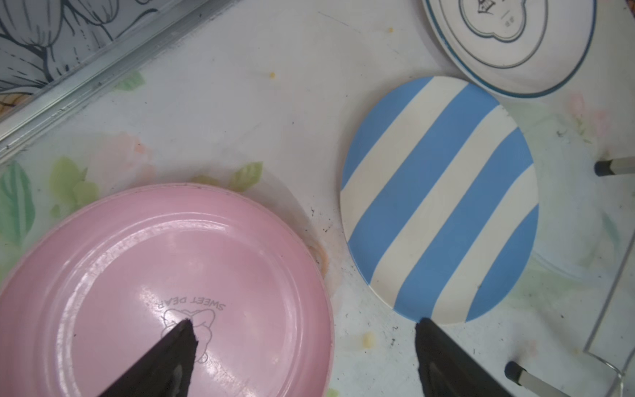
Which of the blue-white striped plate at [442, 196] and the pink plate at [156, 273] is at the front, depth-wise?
The pink plate
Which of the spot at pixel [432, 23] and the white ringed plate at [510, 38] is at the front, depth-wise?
The spot at pixel [432, 23]
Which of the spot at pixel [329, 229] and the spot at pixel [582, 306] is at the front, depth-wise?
The spot at pixel [329, 229]
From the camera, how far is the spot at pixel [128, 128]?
165 mm
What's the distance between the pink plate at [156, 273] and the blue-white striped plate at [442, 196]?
238 mm
